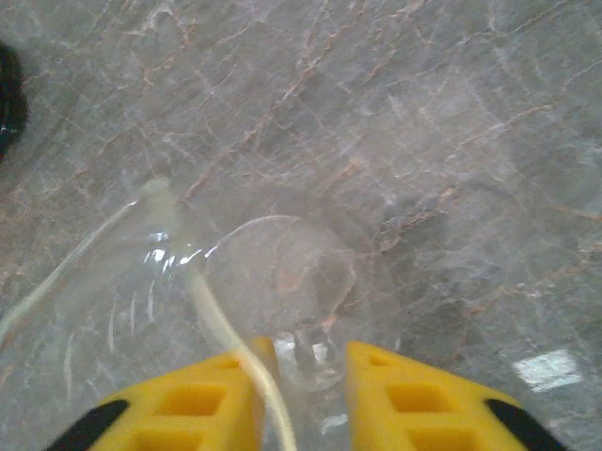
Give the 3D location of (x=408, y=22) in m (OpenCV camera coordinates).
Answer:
(0.047, -0.092, 0.167)

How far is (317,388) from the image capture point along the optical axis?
7.06 inches

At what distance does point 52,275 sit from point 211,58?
16.0 cm

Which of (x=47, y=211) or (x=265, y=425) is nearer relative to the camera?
(x=265, y=425)

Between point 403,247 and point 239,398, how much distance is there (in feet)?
0.387

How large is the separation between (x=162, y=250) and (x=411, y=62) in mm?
158

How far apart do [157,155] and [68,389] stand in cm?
15.0

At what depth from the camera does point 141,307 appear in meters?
0.204

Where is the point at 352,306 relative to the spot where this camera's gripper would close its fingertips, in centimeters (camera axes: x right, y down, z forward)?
(2.2, 0.4, 7.9)

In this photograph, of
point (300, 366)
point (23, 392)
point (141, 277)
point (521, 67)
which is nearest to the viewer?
point (521, 67)

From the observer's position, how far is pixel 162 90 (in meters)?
0.201

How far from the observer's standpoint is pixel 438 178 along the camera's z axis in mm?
163

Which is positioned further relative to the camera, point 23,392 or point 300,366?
point 23,392

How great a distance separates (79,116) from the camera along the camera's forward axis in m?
0.216

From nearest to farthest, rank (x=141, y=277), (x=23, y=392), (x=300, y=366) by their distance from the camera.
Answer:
1. (x=300, y=366)
2. (x=141, y=277)
3. (x=23, y=392)

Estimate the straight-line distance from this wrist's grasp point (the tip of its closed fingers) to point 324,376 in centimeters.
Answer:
9.4

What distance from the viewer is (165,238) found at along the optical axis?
0.655 ft

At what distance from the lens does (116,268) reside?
0.683ft

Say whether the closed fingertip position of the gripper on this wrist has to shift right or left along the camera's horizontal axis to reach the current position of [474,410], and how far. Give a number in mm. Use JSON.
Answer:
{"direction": "right", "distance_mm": 28}

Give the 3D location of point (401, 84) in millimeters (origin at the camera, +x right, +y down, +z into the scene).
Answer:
(44, -63, 167)

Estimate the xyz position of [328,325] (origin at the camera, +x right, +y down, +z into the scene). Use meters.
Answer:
(0.011, 0.049, 0.175)

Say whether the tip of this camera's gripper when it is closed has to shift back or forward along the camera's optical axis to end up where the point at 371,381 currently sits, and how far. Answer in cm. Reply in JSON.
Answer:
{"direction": "back", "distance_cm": 2.3}

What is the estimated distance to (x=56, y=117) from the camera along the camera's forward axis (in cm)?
22.1

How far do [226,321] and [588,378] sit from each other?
16.2 centimetres

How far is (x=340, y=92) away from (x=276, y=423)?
167mm

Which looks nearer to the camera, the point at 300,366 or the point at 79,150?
the point at 300,366

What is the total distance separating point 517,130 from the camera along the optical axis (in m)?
0.155
